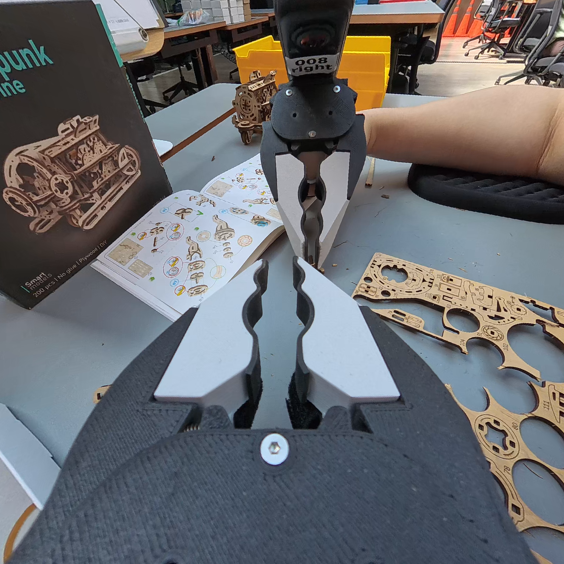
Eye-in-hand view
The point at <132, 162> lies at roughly 25.2cm from the camera.
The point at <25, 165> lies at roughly 17.8cm from the camera.
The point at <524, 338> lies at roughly 18.1cm from the camera.
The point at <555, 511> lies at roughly 12.2cm from the camera.
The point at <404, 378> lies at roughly 6.8cm from the camera.
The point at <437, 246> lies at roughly 24.9cm from the camera.
